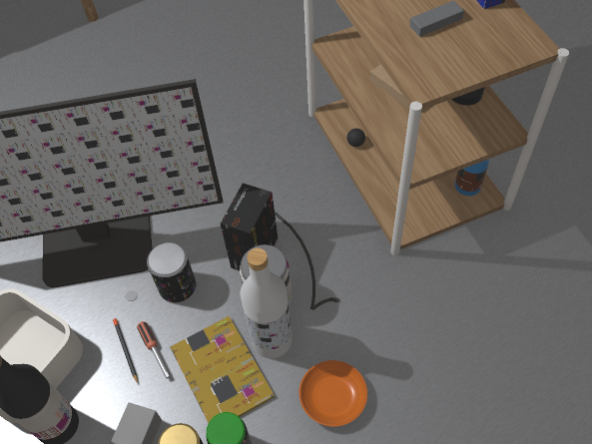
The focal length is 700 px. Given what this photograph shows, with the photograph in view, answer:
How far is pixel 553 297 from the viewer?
4.335ft

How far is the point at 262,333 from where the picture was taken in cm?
119.0

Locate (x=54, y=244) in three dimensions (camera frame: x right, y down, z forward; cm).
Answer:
(-49.2, 4.7, 142.4)

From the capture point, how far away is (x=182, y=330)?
1317 mm

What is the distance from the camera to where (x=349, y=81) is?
135.4cm

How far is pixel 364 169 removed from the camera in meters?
1.490

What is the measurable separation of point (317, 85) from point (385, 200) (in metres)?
0.368

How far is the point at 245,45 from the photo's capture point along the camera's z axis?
1734 millimetres

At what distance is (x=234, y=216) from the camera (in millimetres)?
1259

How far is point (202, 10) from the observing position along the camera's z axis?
181.3 cm

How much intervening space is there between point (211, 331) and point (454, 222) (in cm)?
52.6

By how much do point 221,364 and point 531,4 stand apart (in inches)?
46.85

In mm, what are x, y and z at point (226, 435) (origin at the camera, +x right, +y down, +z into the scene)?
(-110, 336, 1100)

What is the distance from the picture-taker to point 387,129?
1284 mm

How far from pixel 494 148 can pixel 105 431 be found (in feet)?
2.772

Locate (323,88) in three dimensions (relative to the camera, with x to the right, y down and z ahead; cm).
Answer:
(6.5, -31.2, 164.3)
